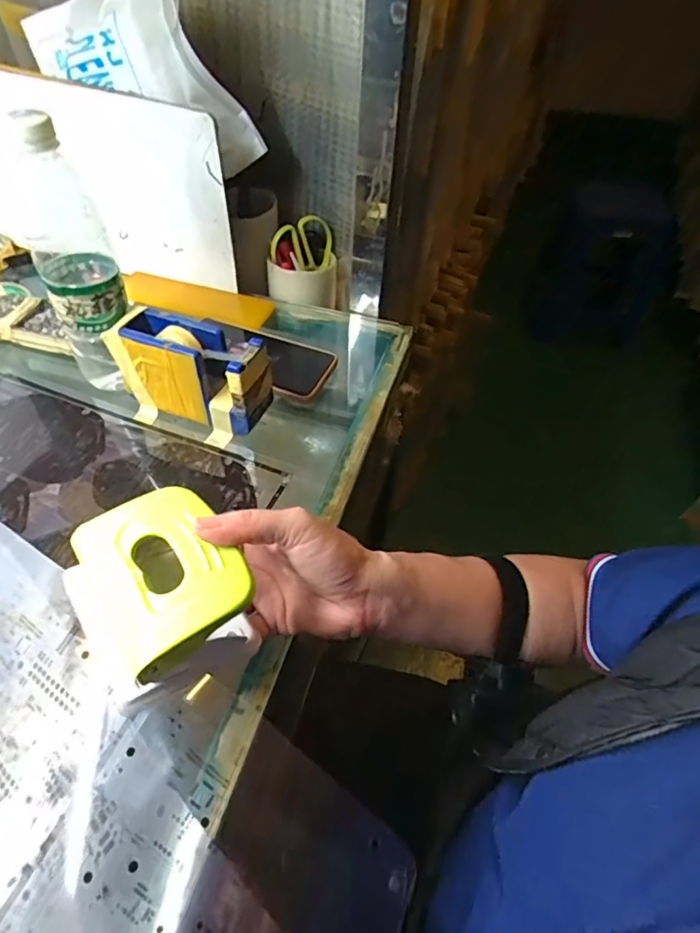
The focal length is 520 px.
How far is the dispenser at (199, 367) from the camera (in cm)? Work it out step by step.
Endpoints: (104, 341), (272, 385)
True size ≈ 15.6 cm
Apparent size = √((272 − 104)² + (385 − 341)²) = 174 px
Depth = focal length × true size ÷ apparent size = 520 × 15.6 ÷ 174 = 46.6 cm
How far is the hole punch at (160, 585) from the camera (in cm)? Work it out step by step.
Endpoints: (117, 506), (197, 679)
True size ≈ 10.6 cm
Apparent size = √((197 − 117)² + (679 − 506)²) = 191 px
Depth = focal length × true size ÷ apparent size = 520 × 10.6 ÷ 191 = 28.9 cm
